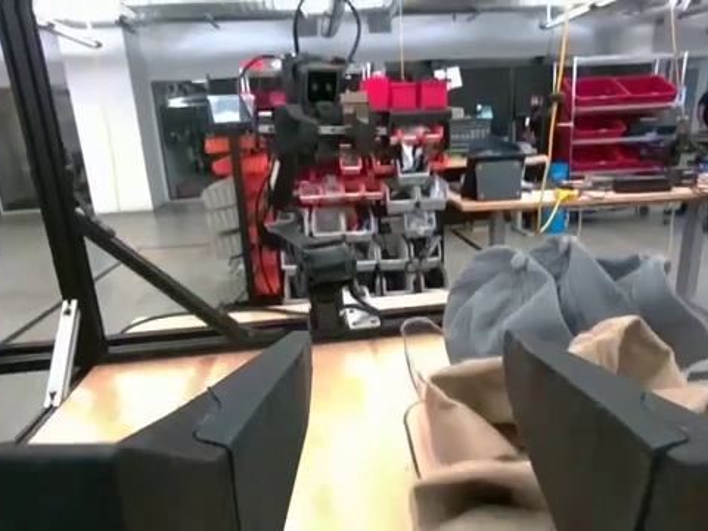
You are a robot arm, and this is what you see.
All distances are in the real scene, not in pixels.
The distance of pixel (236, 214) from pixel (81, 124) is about 4.1 m.
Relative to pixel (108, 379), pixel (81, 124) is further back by 5.0 m.
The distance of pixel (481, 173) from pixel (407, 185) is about 0.4 m.
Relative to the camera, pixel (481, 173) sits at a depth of 2.3 m.
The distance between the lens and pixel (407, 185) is 2.3 m.
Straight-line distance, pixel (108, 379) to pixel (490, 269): 0.6 m.
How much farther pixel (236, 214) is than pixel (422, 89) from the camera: 0.6 m.
